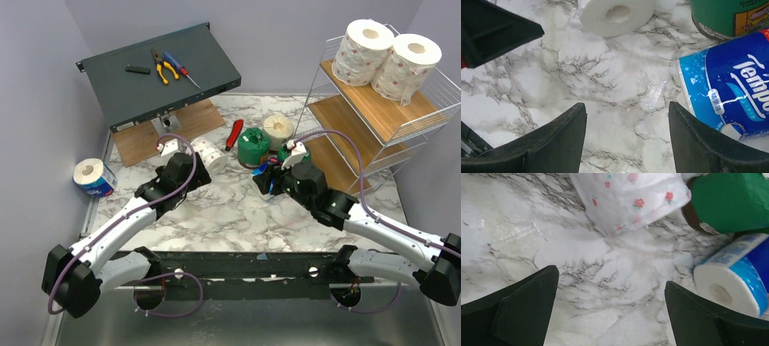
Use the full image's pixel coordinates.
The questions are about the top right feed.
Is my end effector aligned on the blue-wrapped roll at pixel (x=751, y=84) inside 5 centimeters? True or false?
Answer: False
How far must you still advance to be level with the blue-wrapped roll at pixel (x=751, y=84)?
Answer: 2.0 inches
